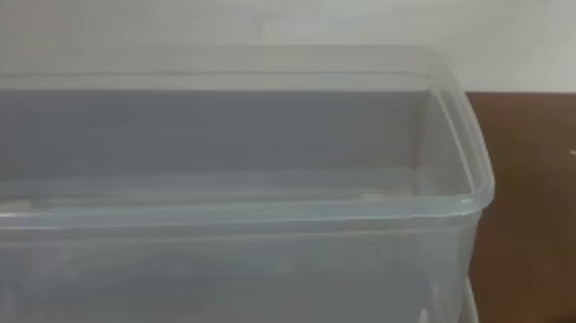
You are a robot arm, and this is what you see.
(1) What distance separates the spot at pixel x=407, y=315 from the camera? Tell me briefly.
Solution: Maybe 308 millimeters.
(2) Give the 3D distance separating the spot at pixel x=407, y=315 and the spot at pixel x=364, y=29. Answer in a sentence.
Solution: I'd say 352 millimeters.
(3) How far from the camera would you say the spot at pixel x=48, y=301 is? Tell me briefly.
Solution: Somewhere near 307 millimeters.
(4) Give me the depth of the spot at pixel x=364, y=29. Answer in a sentence.
Solution: The camera is 602 millimeters from the spot at pixel x=364, y=29.
(5) Check which of the spot at pixel x=376, y=242 and the spot at pixel x=421, y=180 is farther from the camera. Answer in a sentence.
Solution: The spot at pixel x=421, y=180, it's more distant.
(6) Is the spot at pixel x=1, y=191 further back in the scene than the spot at pixel x=48, y=250?
Solution: Yes.
(7) how far is the spot at pixel x=376, y=242 from the spot at pixel x=421, y=180 in real life
Answer in a sentence.
Solution: That's roughly 164 millimeters.
